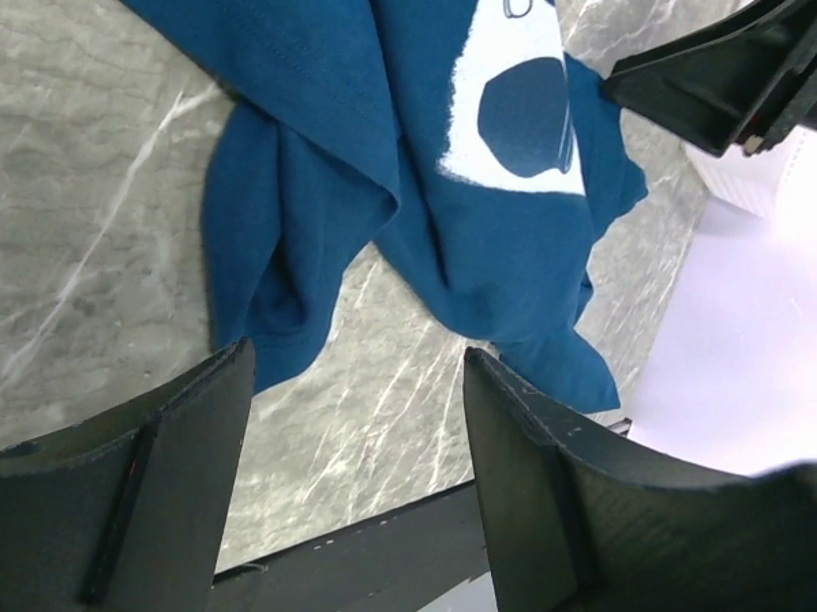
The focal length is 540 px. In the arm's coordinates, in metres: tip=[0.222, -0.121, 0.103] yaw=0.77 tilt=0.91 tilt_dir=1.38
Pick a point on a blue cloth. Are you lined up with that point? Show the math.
Blue cloth: pixel (412, 104)
Spot straight below the gripper: (190, 269)
Offset right in the picture ~ 0.097 m
Offset up in the picture ~ 0.059 m
Picture right, in the arm's axes = (cos(yaw), sin(yaw)) = (cos(0.77), sin(0.77)) = (0.718, 0.696)
Picture up, in the arm's axes = (-sin(yaw), cos(yaw)) = (-0.696, 0.718)
Move = offset right * picture right + offset up * picture up = 0.097 * (0.718, 0.696) + 0.059 * (-0.696, 0.718) = (0.029, 0.110) m
Target = tip + move = (0.222, -0.121) + (0.029, 0.110) = (0.251, -0.011) m
Length of the move = sqrt(0.029**2 + 0.110**2) = 0.114 m
Lined up (within 0.02 m)? 0.114 >= 0.02, so no
